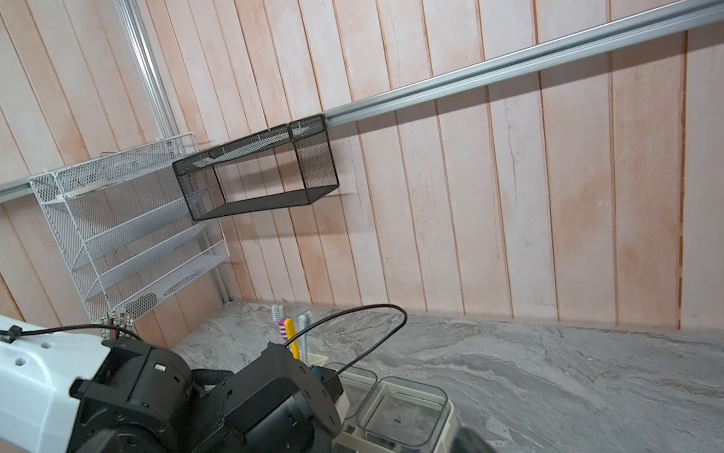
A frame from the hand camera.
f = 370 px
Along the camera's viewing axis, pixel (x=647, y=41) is 53.3 cm out.
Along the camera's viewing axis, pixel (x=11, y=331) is 19.6 cm out.
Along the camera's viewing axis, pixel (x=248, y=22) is 73.8 cm out.
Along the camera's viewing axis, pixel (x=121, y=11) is 81.8 cm out.
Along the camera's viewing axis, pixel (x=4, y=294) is 55.7 cm out.
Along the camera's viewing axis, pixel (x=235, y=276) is 101.0 cm out.
